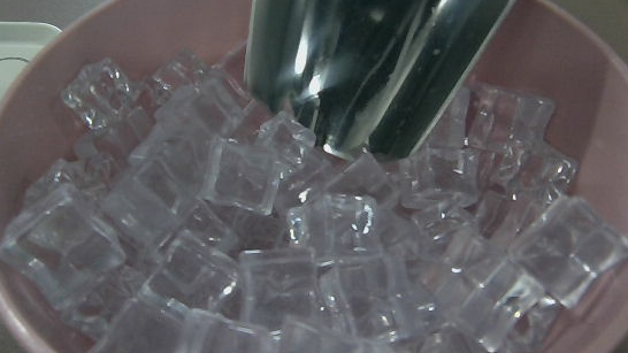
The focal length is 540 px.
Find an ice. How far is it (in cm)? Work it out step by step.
Position in the image: (568, 247)
Edges: (540, 279), (601, 218)
Size in pixels = sqrt((601 - 540)^2 + (279 - 218)^2) = 86 px
Real size: about 2.4 cm
Distance from the camera = focal length * real size / size in pixels = 540 * 2.4 / 86 = 15.1 cm
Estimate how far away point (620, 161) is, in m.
0.16
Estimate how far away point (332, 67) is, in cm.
19.4
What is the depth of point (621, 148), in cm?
16.5
